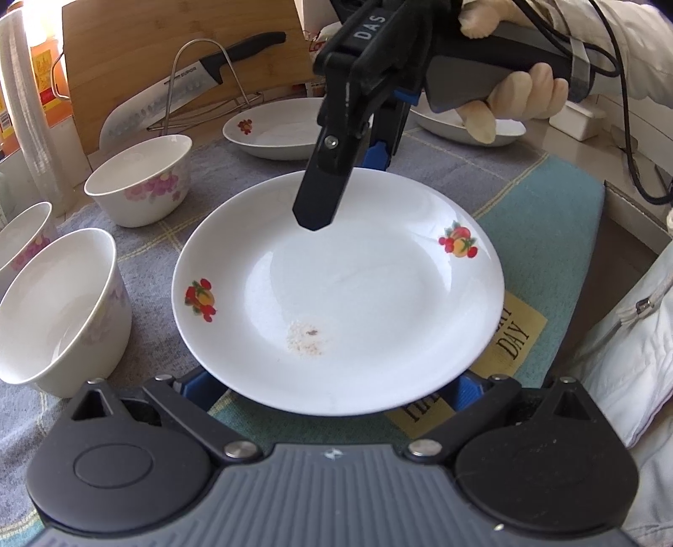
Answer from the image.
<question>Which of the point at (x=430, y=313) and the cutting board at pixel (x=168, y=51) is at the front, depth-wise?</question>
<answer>The point at (x=430, y=313)</answer>
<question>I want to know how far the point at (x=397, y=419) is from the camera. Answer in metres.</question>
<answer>Roughly 0.134 metres</answer>
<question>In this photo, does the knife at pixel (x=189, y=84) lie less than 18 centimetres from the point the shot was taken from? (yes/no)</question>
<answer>No</answer>
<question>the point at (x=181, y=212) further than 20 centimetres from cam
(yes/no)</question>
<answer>Yes</answer>
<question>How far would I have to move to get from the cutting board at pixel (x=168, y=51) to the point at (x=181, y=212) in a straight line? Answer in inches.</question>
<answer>Roughly 10.0 inches</answer>
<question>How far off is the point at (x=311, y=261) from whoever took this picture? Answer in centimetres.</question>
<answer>Roughly 18.7 centimetres</answer>
